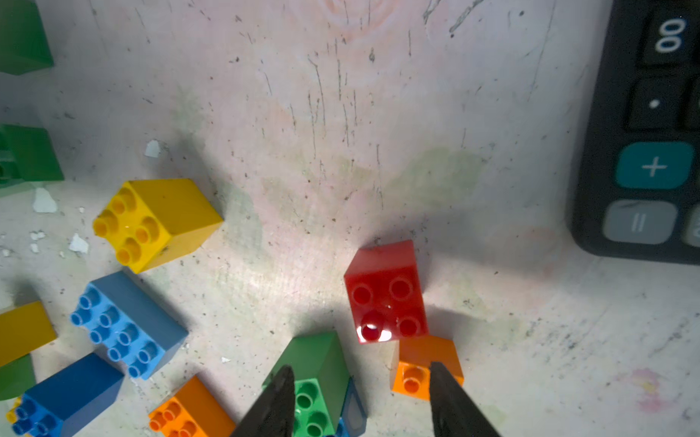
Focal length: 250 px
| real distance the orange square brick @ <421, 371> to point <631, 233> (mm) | 110 |
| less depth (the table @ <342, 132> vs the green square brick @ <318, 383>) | green square brick |
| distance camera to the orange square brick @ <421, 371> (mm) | 123 |
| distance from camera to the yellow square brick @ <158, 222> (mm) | 127 |
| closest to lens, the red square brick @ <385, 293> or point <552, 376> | red square brick @ <385, 293> |
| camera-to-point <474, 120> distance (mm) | 128 |
